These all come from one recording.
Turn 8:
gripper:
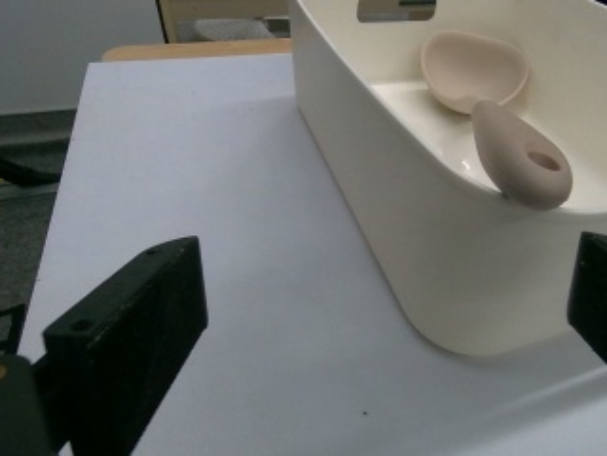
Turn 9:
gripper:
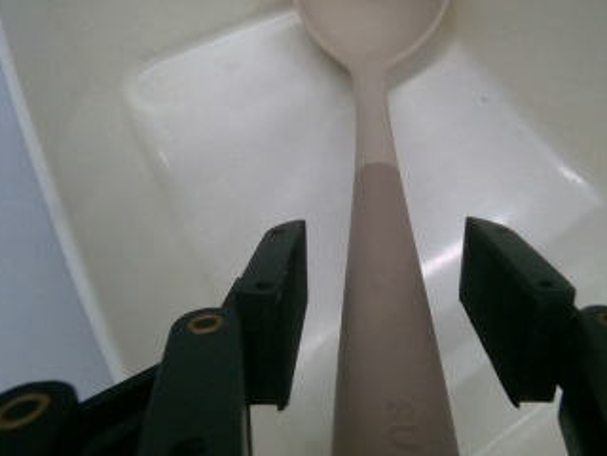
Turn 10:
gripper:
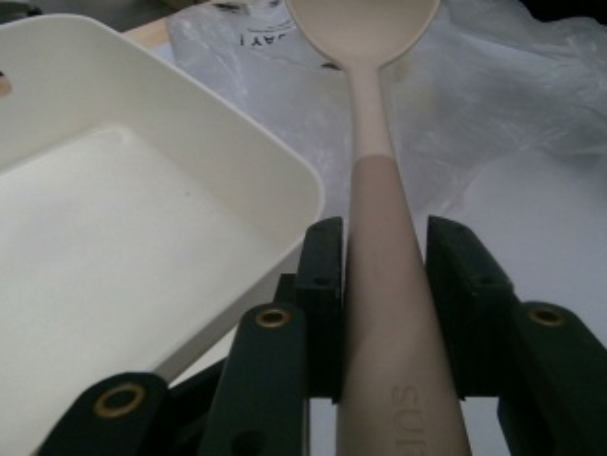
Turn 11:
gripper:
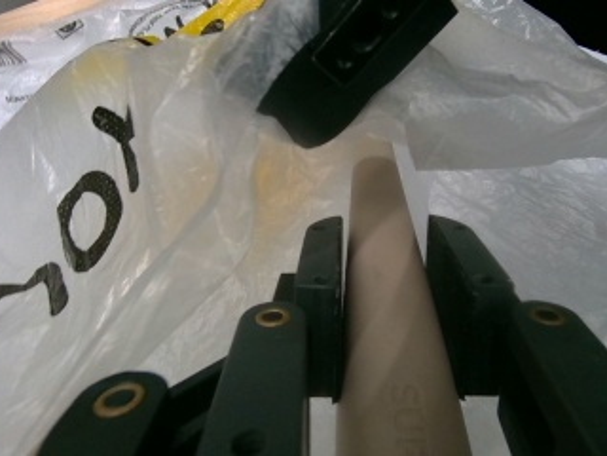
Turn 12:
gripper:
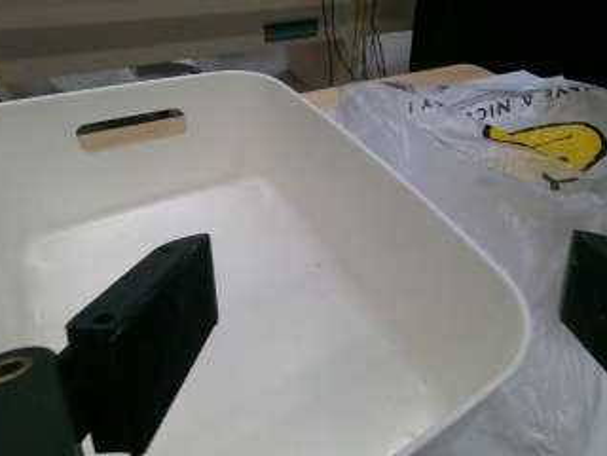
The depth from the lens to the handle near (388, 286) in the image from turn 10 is 3 in.
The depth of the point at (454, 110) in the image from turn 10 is 15 in.
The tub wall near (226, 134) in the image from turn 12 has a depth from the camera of 13 in.
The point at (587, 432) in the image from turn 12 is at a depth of 8 in.
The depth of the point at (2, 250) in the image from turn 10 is 12 in.
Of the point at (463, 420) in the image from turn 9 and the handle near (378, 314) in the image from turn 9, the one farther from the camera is the point at (463, 420) in the image from turn 9.
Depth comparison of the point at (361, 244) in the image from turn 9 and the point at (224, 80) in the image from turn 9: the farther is the point at (224, 80) in the image from turn 9.
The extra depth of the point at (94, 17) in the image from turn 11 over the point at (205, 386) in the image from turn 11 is 10 in.
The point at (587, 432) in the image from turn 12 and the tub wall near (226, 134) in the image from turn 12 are 12 in apart.
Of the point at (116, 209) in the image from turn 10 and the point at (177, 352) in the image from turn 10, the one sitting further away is the point at (116, 209) in the image from turn 10.
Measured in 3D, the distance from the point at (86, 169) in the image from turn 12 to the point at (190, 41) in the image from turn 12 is 49 in.
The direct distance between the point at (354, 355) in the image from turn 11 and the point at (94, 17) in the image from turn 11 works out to 14 in.
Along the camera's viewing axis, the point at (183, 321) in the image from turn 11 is 7 in out.
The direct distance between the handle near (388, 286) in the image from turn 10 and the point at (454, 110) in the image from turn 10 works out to 14 in.
